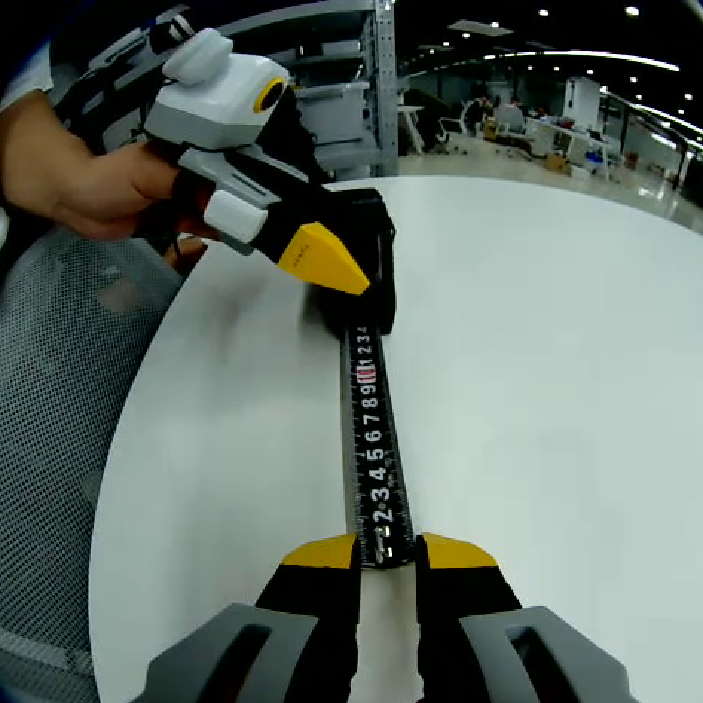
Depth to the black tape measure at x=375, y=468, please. 13.4 centimetres
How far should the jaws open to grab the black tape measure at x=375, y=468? 2.6 centimetres
